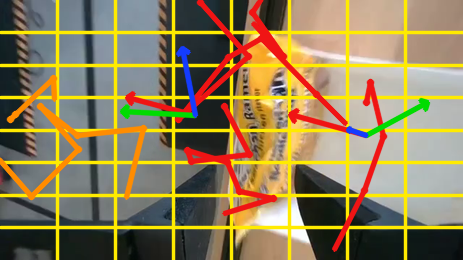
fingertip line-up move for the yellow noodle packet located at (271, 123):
Right: 0.5 in / up: 0.4 in.
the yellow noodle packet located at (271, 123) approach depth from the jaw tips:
1.6 in.
